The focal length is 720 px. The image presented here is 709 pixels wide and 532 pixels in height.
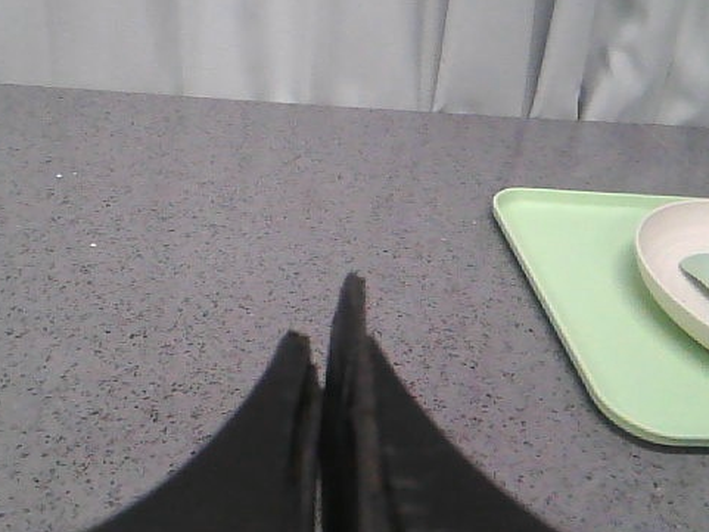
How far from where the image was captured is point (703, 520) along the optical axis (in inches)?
13.87

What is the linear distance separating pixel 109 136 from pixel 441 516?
1.990 feet

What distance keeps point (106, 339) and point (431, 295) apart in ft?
0.667

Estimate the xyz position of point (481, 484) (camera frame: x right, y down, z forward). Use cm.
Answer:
(1.3, 2.3, 7.8)

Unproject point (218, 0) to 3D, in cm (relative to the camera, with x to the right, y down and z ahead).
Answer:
(-12.9, -25.3, 67.6)

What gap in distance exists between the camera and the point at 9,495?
1.036 feet

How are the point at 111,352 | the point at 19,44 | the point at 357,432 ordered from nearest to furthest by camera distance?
the point at 357,432, the point at 111,352, the point at 19,44

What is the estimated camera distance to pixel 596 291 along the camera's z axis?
500 mm

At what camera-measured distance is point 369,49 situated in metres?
0.718

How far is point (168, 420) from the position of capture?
0.361m

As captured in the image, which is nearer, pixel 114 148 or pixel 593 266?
pixel 593 266

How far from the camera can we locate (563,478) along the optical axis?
1.188ft

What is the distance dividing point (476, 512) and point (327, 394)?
2.07 inches

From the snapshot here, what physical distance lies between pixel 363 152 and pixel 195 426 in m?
0.356

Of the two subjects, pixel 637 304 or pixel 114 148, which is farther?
pixel 114 148

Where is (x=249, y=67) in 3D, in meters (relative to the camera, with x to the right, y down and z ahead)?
(-0.105, -0.200, 0.716)

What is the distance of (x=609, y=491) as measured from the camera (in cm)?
36.0

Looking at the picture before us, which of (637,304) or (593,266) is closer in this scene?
(637,304)

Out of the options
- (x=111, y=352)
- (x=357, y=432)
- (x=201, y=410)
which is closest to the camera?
(x=357, y=432)

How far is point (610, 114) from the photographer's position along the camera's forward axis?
0.795m

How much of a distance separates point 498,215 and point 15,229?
346 mm

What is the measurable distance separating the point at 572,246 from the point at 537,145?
0.652ft

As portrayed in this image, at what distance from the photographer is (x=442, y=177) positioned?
62.9cm
